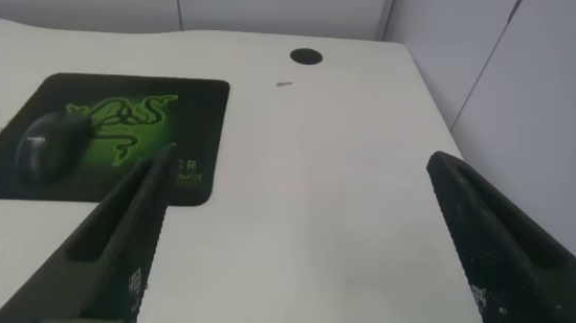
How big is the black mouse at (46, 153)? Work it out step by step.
Real size: about 10.0 cm
Opposite edges: (28, 183), (72, 112)
Size in pixels = sqrt((72 - 28)^2 + (183 - 112)^2) = 84 px
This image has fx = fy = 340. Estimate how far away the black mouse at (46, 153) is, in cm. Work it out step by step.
Distance = focal length * real size / size in pixels = 340 * 10.0 / 84 = 40.5 cm
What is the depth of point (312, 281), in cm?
31.5
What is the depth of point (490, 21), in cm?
41.9
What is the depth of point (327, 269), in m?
0.325
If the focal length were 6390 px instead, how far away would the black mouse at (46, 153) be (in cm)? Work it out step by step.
Distance = focal length * real size / size in pixels = 6390 * 10.0 / 84 = 760.7 cm
